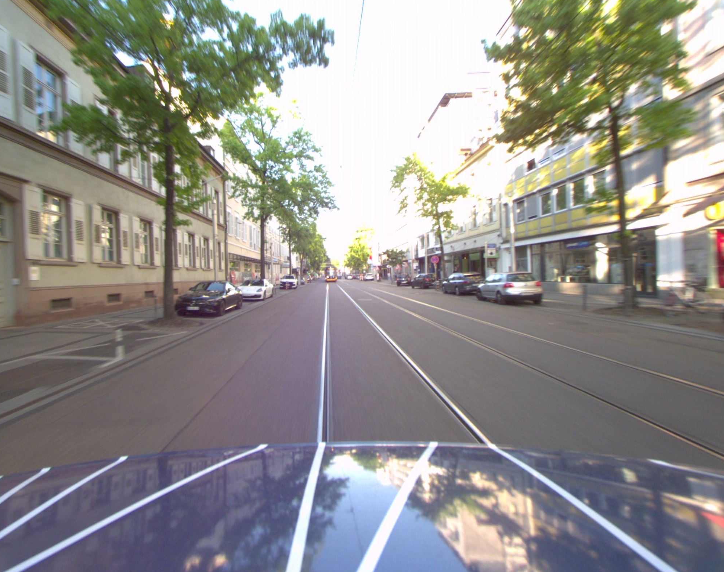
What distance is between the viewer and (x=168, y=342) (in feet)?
27.7

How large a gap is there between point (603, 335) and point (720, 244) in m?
8.65

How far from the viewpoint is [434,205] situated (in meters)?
25.2

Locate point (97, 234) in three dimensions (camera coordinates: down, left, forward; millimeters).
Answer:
(-2093, 10891, 12215)

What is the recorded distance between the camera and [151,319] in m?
12.2

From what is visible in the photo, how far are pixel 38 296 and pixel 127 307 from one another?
4.66 meters

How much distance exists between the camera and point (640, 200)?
15.7 m

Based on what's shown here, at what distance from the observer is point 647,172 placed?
50.2ft

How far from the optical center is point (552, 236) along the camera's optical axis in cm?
2085

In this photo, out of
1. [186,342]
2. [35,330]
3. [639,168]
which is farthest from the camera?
[639,168]

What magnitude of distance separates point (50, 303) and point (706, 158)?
23.4 metres

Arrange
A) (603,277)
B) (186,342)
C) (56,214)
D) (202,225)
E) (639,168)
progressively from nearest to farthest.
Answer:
(186,342)
(56,214)
(639,168)
(603,277)
(202,225)

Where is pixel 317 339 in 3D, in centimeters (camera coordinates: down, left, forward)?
(138, 124, 855)

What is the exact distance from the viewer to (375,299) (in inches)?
815

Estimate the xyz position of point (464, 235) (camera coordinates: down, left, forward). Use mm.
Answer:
(-5051, -9808, 34026)

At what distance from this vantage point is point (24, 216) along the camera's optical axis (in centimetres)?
902

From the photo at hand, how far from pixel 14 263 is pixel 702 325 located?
1966cm

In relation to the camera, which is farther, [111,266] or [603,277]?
[603,277]

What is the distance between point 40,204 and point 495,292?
18206 millimetres

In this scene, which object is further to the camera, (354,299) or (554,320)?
(354,299)

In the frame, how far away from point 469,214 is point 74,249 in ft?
99.7

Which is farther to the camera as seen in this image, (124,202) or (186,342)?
(124,202)

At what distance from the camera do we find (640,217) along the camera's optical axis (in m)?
15.7
